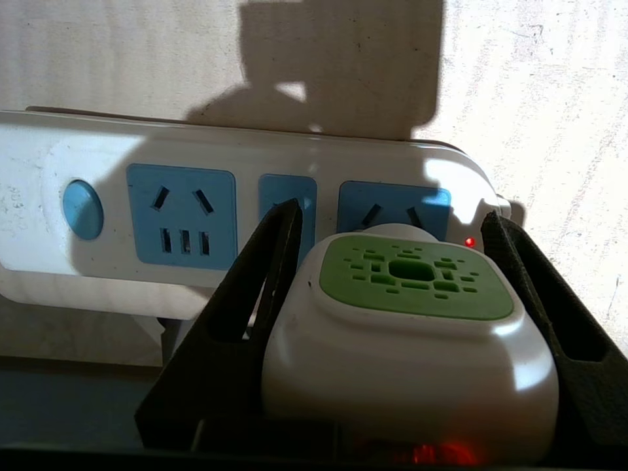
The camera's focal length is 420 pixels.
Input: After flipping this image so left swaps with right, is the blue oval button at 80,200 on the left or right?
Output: right
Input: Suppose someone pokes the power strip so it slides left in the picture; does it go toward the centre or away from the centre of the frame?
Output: away from the centre
